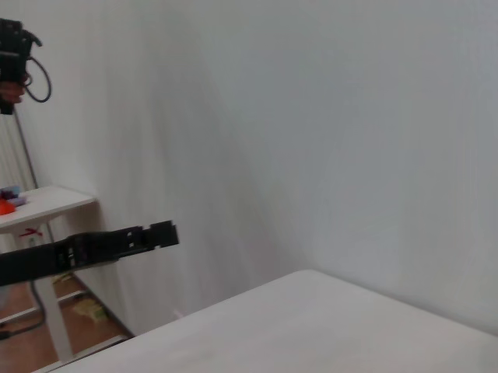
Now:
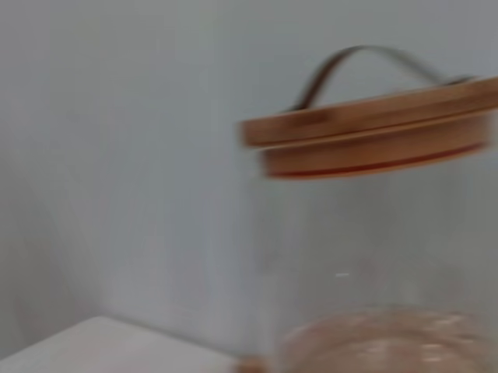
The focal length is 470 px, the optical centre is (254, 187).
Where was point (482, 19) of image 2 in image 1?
out of view
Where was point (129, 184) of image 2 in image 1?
[359, 124]
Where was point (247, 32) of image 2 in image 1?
out of view
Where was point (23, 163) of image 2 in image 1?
[232, 105]
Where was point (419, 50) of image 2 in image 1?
out of view
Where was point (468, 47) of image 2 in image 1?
out of view
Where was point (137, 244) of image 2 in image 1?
[361, 192]
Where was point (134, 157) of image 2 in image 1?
[369, 92]
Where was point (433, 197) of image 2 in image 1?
out of view
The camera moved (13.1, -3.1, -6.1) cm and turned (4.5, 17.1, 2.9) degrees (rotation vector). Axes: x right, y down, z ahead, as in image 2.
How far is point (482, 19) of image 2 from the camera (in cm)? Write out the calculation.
Same point in image 1: out of view, so can't triangulate
Depth ≈ 36.3 cm
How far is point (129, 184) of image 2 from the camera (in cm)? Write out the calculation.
Same point in image 1: (359, 124)
Lens distortion: small
Corrected for the turn = (359, 124) rotated by (-4.5, -17.1, -2.9) degrees = (214, 161)
Shift in x = 214 − 129 = 85 px
Pixels from centre = 214 − 254 = -40 px
Depth = (focal length × move right − pixels from centre × move ahead) / shift = (470 × 13.1 − (-40) × (-6.1)) / 85 = (6157 − 244) / 85 = 5913 / 85 = 69.6 cm
